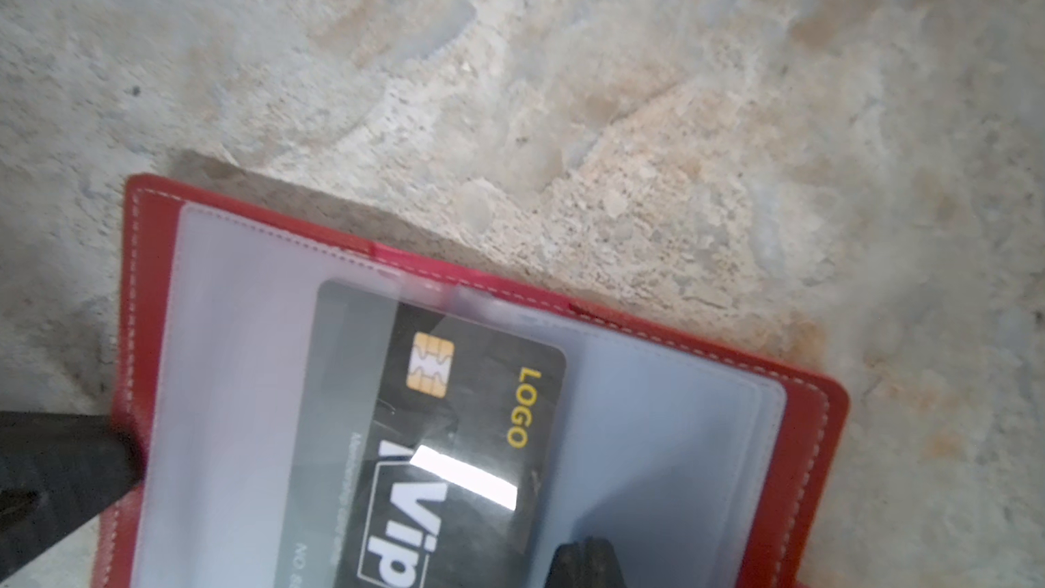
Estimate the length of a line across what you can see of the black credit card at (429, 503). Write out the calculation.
Physical span: about 5.7 cm
Edge pixels: (290, 475), (531, 524)
Apparent span = sqrt((531 - 290)^2 + (524 - 475)^2) = 246 px
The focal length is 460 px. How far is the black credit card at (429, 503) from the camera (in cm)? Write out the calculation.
Distance from the camera = focal length * physical span / apparent span = 460 * 5.7 / 246 = 10.7 cm
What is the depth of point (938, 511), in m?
0.094
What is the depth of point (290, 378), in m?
0.105
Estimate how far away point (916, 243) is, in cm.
9.0
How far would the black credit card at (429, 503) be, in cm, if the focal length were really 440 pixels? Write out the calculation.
Distance from the camera = focal length * physical span / apparent span = 440 * 5.7 / 246 = 10.2 cm
